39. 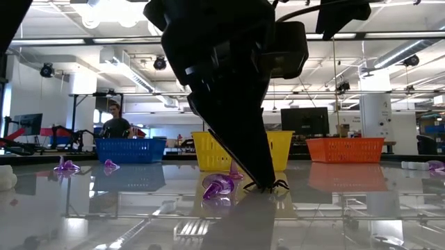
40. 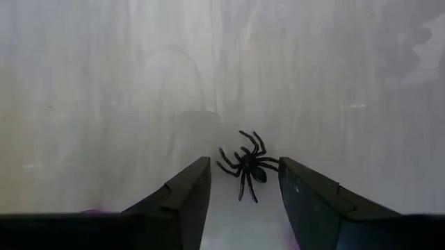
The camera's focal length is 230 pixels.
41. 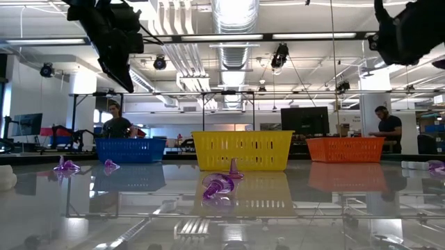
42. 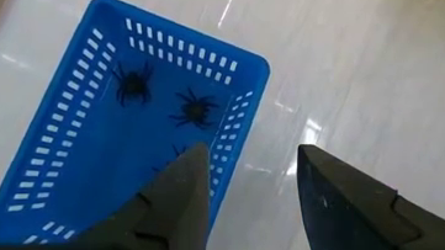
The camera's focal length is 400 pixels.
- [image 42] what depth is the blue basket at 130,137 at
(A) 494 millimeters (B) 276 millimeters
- (B)
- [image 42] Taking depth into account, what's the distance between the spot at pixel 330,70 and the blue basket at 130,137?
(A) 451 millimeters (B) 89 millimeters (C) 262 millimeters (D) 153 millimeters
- (D)
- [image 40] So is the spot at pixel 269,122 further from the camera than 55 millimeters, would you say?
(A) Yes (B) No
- (A)
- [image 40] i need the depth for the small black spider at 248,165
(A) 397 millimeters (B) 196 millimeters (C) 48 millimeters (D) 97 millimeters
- (D)
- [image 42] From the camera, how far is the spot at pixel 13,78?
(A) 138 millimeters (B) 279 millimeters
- (B)
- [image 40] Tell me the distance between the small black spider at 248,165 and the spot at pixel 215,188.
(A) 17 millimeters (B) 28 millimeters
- (A)
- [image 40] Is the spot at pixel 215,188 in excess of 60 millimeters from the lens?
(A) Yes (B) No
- (A)
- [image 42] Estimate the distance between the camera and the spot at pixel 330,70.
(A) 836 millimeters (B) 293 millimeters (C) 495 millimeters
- (B)
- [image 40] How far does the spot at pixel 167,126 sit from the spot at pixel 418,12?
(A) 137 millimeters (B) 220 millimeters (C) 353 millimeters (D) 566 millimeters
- (A)
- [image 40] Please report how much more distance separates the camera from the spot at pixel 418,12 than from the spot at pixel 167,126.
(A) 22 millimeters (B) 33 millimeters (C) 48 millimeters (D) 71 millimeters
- (A)
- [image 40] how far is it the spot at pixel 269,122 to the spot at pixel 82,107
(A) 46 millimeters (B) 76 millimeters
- (B)
